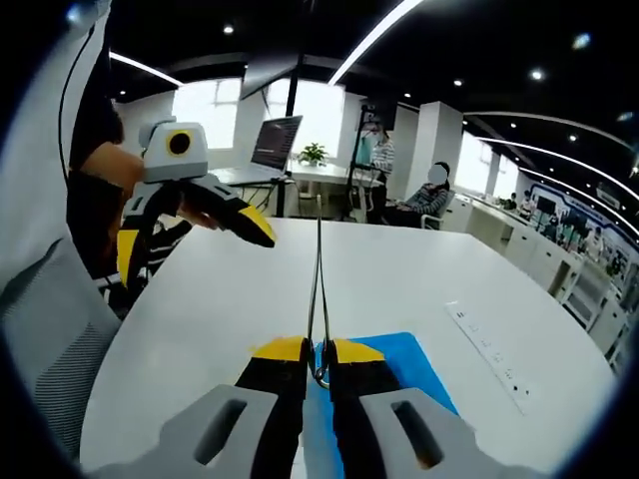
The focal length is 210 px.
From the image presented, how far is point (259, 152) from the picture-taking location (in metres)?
0.87

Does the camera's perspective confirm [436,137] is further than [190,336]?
Yes

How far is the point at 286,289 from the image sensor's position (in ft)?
1.18

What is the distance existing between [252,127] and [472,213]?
431.1 cm

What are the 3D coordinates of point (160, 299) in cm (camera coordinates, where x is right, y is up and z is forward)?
(-26.7, -9.3, 26.7)

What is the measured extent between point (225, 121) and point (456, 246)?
463.9 cm

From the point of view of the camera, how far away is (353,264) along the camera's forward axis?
1.545ft

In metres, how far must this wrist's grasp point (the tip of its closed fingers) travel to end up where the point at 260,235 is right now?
0.11

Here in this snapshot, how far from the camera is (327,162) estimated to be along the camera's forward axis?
13.739ft

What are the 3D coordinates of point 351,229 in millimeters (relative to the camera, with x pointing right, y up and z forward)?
(101, 49, 679)

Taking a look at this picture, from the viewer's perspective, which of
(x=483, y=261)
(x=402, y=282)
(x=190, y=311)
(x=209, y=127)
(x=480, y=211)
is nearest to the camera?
(x=190, y=311)

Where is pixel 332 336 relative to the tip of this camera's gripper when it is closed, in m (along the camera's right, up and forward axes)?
(0.013, -0.069, 0.150)

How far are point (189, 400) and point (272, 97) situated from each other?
4679 mm

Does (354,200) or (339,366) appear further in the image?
(354,200)

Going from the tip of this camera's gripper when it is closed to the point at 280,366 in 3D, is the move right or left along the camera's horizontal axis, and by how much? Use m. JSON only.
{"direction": "left", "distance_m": 0.020}

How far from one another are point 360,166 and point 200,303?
173.0cm

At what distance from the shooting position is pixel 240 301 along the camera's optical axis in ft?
1.02

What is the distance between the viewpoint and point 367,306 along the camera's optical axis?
0.34 meters

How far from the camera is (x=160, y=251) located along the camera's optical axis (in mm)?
648

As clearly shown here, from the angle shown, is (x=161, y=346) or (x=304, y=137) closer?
(x=161, y=346)

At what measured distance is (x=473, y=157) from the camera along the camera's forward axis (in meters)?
4.02

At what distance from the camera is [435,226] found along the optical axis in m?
1.94

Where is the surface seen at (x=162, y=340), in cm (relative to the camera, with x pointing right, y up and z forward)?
(-21.4, -13.1, 20.2)

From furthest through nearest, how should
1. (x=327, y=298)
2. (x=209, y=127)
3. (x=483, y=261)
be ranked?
(x=209, y=127), (x=483, y=261), (x=327, y=298)

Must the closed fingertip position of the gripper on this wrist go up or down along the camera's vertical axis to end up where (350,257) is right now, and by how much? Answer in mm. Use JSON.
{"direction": "up", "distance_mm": 28}

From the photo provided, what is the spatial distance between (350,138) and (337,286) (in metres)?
4.38

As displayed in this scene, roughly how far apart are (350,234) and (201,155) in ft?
1.68
